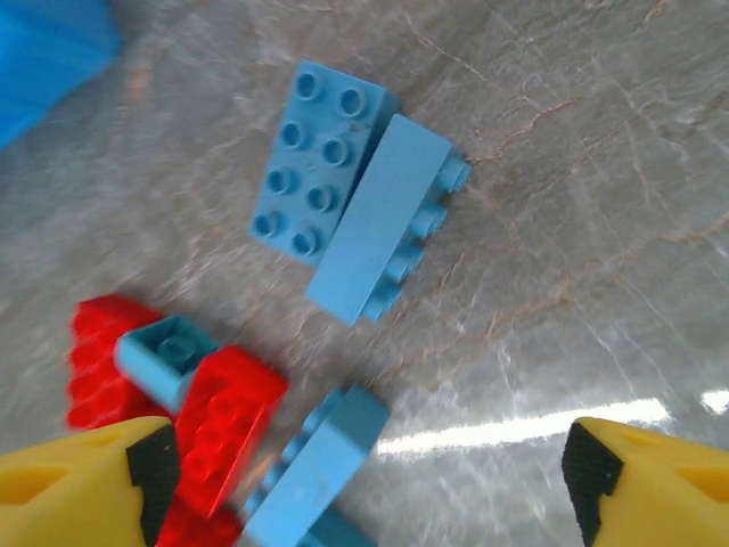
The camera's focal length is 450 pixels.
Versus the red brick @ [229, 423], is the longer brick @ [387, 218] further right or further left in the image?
right
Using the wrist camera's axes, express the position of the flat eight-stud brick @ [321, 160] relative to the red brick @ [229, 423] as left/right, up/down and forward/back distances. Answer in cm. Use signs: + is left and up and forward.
-4.0, 9.6, -3.2
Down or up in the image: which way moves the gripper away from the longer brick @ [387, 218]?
down
